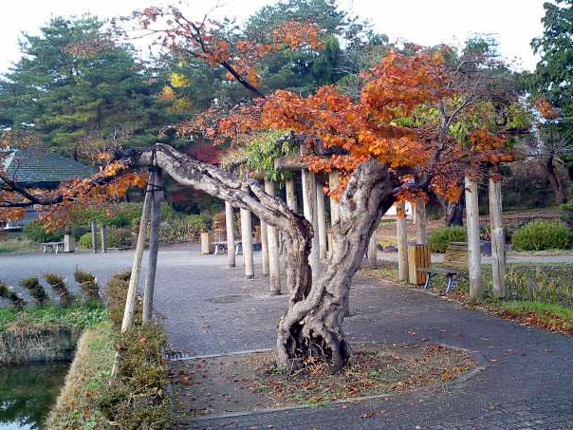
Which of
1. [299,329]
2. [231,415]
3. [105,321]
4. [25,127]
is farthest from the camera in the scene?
[25,127]

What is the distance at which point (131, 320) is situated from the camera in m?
8.33

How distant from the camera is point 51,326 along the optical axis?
35.2 feet

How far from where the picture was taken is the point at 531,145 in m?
21.2

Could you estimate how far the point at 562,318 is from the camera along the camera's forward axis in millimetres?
8724

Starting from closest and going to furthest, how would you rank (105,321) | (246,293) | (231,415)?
(231,415) → (105,321) → (246,293)

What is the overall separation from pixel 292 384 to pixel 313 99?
3.54 m

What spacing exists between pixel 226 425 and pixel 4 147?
168 inches

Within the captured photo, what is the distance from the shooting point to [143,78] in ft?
111

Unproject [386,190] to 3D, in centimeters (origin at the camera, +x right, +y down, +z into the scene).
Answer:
(116, -29, 719)

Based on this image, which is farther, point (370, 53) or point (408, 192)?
point (370, 53)

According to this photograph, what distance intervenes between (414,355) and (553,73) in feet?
73.5

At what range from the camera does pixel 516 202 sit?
33.0 m

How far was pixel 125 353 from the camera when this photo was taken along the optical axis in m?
6.17

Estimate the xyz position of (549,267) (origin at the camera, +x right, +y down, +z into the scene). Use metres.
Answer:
(6.12, 1.21, 14.45)

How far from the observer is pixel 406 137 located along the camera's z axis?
837 centimetres

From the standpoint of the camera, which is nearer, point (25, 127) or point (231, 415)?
point (231, 415)

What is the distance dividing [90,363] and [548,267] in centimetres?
1061

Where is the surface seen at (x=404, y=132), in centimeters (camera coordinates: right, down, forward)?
(166, -116, 875)

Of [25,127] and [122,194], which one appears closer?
[122,194]

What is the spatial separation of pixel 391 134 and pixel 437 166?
96 cm

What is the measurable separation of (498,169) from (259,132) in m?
4.43

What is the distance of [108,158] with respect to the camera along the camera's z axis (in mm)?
7490
